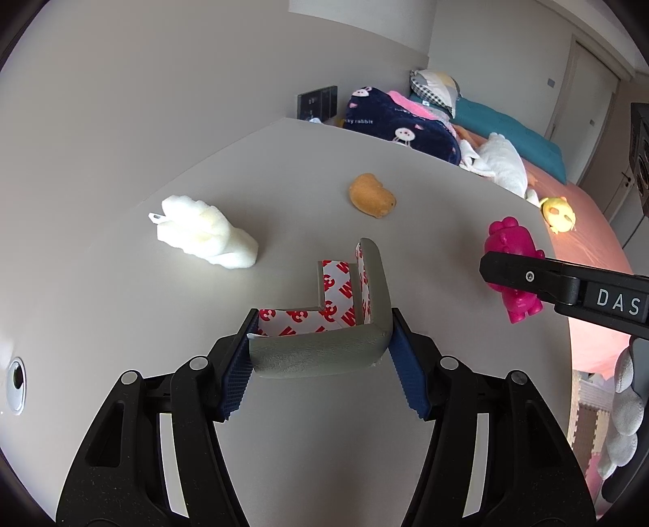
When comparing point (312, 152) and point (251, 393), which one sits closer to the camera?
point (251, 393)

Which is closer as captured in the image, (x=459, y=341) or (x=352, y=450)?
(x=352, y=450)

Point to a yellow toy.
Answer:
(560, 209)

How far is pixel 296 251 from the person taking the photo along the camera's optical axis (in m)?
0.198

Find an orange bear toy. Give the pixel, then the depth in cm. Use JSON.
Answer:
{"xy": [371, 196], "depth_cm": 21.8}

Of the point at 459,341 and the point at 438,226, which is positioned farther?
the point at 438,226

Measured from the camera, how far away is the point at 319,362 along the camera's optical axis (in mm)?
88

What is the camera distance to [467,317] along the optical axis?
0.548 feet

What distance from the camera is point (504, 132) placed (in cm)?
127.5

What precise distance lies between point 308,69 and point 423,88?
1366mm

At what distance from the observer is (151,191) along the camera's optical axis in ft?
0.786

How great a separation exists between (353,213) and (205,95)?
243 millimetres

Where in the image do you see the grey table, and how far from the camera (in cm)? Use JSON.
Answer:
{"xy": [122, 316], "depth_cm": 14.1}

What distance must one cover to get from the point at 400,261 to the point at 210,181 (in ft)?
0.731

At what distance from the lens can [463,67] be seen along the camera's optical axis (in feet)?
5.670

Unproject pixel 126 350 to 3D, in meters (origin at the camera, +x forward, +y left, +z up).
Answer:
(0.126, 0.141, -0.066)

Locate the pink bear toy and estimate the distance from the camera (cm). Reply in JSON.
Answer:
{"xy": [510, 239], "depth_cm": 11.9}

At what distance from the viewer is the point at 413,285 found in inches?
7.26

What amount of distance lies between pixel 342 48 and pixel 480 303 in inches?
24.89

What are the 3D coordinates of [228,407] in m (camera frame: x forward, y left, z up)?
(0.065, 0.031, -0.047)

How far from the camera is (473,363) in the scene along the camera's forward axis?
14.3cm

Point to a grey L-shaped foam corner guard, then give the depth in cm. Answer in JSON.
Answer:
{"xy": [325, 353], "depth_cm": 8.7}
